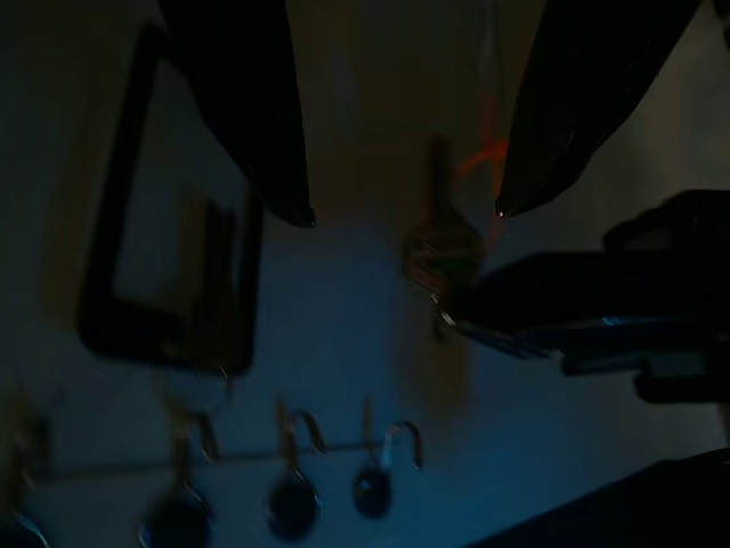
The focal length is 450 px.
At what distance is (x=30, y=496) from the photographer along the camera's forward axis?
11.9 cm

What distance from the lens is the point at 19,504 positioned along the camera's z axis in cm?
11.7

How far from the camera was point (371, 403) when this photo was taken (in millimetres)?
217

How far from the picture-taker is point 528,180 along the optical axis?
0.312 ft

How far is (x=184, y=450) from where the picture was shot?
15.0 cm

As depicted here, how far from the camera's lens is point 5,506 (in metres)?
0.115

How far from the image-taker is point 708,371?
127 millimetres

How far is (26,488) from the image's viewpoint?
119mm

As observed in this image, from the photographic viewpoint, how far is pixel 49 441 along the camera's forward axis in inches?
4.87
